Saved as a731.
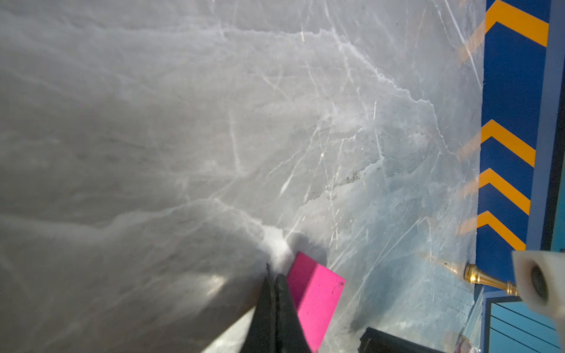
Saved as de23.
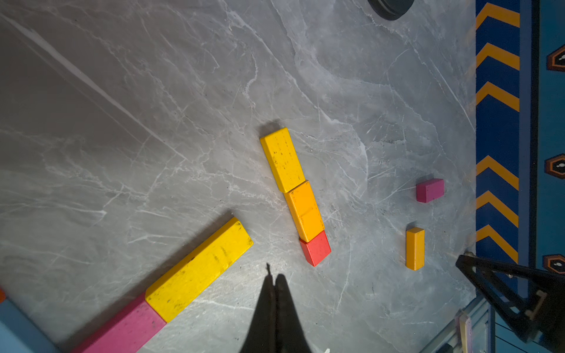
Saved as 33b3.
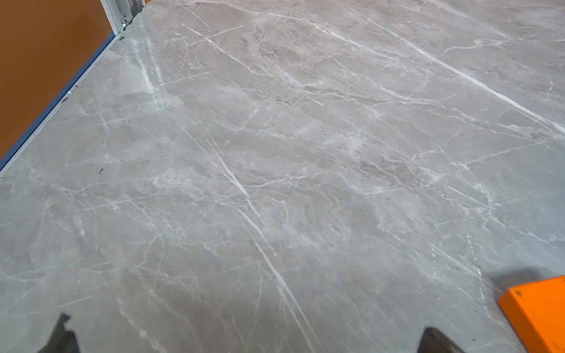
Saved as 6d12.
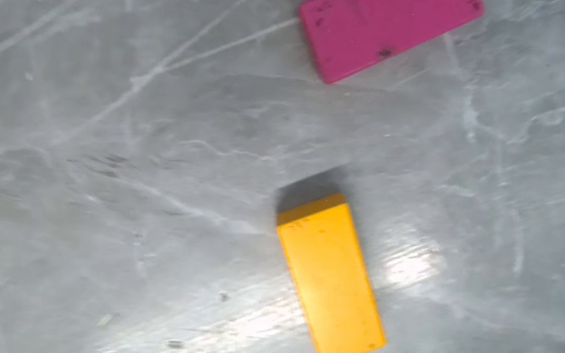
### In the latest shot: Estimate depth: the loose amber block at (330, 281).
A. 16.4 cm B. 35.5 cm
A

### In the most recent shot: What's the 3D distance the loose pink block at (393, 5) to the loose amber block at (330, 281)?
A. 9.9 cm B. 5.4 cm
A

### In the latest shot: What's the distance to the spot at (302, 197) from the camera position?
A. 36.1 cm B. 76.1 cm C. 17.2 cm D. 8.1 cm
C

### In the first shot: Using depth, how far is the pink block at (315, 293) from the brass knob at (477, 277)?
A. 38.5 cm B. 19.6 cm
A

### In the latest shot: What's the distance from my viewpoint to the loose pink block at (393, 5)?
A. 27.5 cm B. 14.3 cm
B

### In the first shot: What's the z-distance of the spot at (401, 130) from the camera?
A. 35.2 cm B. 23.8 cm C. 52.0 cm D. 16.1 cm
D

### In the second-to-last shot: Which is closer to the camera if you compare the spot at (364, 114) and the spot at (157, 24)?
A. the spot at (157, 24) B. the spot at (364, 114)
B

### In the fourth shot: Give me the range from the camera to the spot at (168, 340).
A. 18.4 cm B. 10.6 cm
A

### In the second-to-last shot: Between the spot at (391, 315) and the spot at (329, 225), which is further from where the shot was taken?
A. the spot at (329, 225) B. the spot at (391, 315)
A

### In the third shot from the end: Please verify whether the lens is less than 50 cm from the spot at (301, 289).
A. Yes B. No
A

